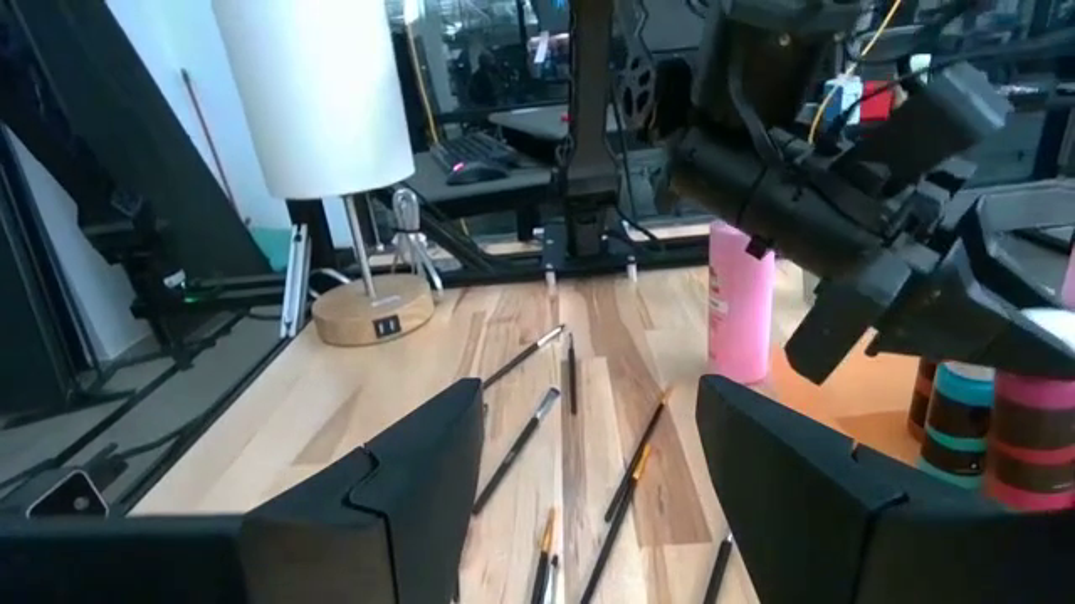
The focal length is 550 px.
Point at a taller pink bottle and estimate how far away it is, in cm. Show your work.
Location: (741, 274)
Edges: (709, 302), (771, 302)
Size in the image = 771 − 709 = 62 px
Actual size ≈ 4.8 cm
Distance from the camera = focal length × actual size ÷ size in the image = 550 × 4.8 ÷ 62 = 42.6 cm
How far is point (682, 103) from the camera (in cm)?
31.1
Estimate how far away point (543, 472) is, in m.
0.387
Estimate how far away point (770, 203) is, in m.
0.277
